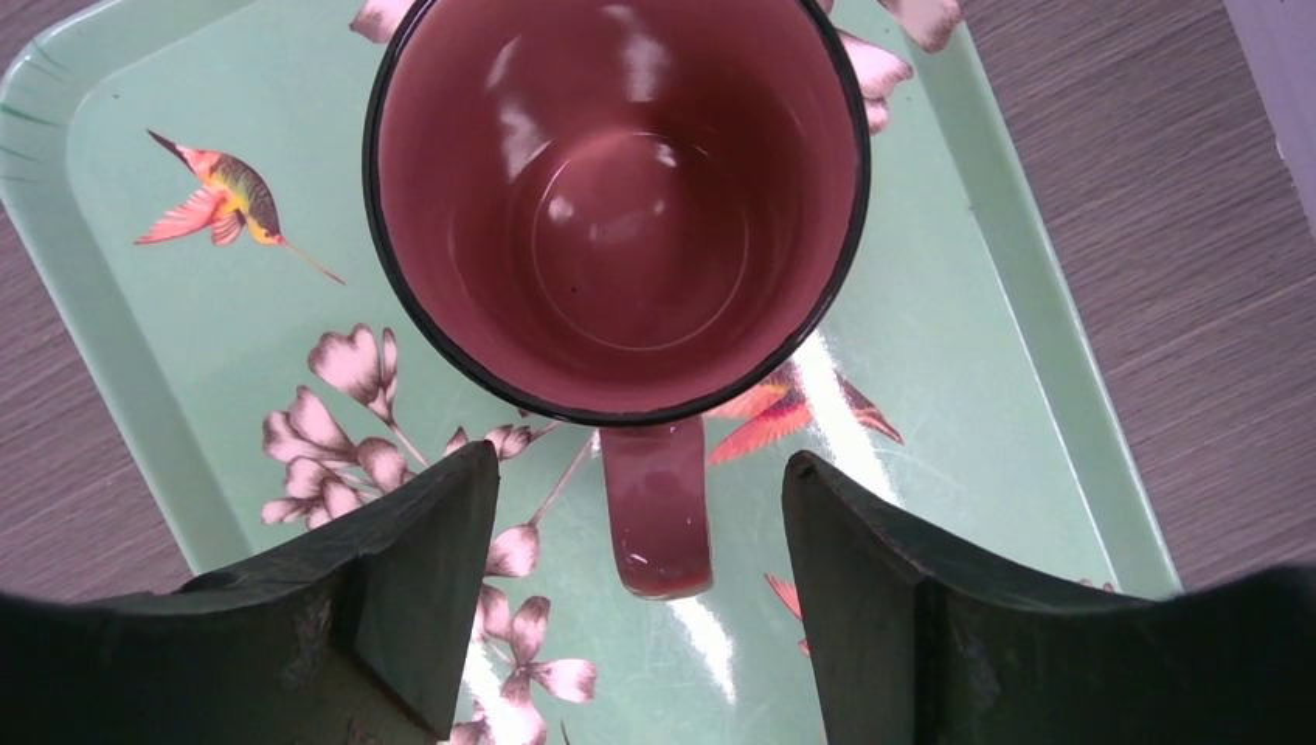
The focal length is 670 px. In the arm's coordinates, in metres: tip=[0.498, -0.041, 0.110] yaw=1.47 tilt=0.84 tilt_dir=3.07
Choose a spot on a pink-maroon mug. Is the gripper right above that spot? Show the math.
Pink-maroon mug: pixel (641, 318)
Spot straight below the gripper: (636, 461)
Error right in the image ≈ -0.002 m
Error up in the image ≈ 0.036 m
Image right, in the arm's axes = (cos(yaw), sin(yaw)) = (cos(1.47), sin(1.47)) = (0.101, 0.995)
Image up, in the arm's axes = (-sin(yaw), cos(yaw)) = (-0.995, 0.101)
Move = error right * image right + error up * image up = -0.002 * (0.101, 0.995) + 0.036 * (-0.995, 0.101) = (-0.036, 0.002) m
Goal = tip + move = (0.498, -0.041) + (-0.036, 0.002) = (0.462, -0.039) m
Length of the move = sqrt((-0.036)^2 + 0.002^2) = 0.036 m
Lined up (within 0.02 m)? 0.036 >= 0.02, so no
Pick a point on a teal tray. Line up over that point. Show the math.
Teal tray: pixel (966, 418)
Spot straight below the gripper: (636, 461)
Error right in the image ≈ 0.110 m
Error up in the image ≈ 0.002 m
Image right, in the arm's axes = (cos(yaw), sin(yaw)) = (cos(1.47), sin(1.47)) = (0.101, 0.995)
Image up, in the arm's axes = (-sin(yaw), cos(yaw)) = (-0.995, 0.101)
Move = error right * image right + error up * image up = 0.110 * (0.101, 0.995) + 0.002 * (-0.995, 0.101) = (0.009, 0.110) m
Goal = tip + move = (0.498, -0.041) + (0.009, 0.110) = (0.507, 0.069) m
Length of the move = sqrt(0.009^2 + 0.110^2) = 0.110 m
Lined up before moving (within 0.02 m)? 0.110 >= 0.02, so no
